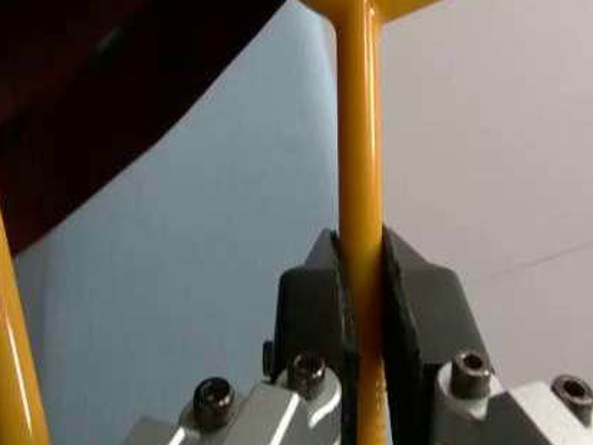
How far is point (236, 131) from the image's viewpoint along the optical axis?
0.637 m

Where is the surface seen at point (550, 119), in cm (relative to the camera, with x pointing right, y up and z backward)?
(37.1, 11.2, -67.4)

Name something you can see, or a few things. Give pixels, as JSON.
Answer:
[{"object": "yellow hanger", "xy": [359, 135]}]

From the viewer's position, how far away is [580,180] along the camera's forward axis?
0.640 metres

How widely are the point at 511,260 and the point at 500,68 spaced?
23.2 centimetres

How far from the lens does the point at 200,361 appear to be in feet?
1.668

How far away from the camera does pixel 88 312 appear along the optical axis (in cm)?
53.7

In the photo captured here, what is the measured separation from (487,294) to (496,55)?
0.946ft

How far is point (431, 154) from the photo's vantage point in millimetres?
699

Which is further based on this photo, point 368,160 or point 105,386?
point 105,386

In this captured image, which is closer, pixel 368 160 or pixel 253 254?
pixel 368 160

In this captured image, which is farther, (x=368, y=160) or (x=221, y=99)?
(x=221, y=99)

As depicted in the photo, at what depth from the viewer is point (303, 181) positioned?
0.600m

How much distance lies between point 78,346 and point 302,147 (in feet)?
1.062

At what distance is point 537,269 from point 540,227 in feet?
0.151

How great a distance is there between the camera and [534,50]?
708 millimetres

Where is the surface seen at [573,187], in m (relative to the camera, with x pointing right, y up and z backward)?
(0.388, 0.037, -0.639)

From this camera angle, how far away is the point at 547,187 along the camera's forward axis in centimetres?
64.7
